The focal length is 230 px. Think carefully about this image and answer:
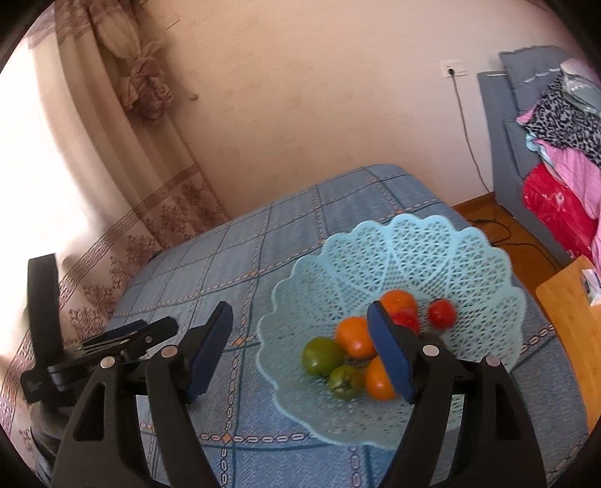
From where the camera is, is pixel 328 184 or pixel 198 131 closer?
pixel 328 184

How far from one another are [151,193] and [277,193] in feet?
2.21

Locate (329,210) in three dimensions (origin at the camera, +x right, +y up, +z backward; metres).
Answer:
(0.058, 0.066, -0.416)

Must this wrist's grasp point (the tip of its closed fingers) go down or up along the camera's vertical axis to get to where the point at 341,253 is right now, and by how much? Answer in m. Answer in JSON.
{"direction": "up", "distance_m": 0.029}

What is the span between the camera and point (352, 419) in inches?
4.78

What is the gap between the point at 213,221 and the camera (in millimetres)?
1277

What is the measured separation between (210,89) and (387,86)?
2.922ft

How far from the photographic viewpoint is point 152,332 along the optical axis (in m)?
0.15

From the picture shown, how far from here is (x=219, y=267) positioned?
438 millimetres

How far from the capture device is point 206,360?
81 millimetres

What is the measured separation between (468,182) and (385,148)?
2.053 feet

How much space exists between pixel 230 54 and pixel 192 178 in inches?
27.67

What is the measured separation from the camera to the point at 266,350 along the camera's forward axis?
17.3cm

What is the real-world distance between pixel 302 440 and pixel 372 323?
0.444ft

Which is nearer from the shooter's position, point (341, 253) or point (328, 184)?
point (341, 253)

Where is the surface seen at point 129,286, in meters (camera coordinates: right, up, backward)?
(-0.520, -0.125, -0.569)

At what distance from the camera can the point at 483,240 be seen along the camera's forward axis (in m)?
0.15

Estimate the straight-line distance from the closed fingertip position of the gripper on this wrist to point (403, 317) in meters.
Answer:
0.08

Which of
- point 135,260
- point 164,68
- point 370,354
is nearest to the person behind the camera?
point 370,354

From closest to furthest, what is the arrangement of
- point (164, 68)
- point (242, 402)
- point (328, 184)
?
1. point (242, 402)
2. point (328, 184)
3. point (164, 68)

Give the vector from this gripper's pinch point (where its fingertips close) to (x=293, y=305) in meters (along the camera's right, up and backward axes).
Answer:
(-0.006, -0.021, -0.095)

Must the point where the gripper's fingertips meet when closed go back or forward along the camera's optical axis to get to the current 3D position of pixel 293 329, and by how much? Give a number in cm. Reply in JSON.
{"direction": "forward", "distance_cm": 7.8}

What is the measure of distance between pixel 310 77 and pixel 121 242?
1.08m

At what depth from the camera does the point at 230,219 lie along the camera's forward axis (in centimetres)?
135.4

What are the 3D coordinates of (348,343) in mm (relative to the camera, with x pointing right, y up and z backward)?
(40, -78, -170)

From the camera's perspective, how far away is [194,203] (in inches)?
46.32

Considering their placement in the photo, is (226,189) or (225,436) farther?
(226,189)
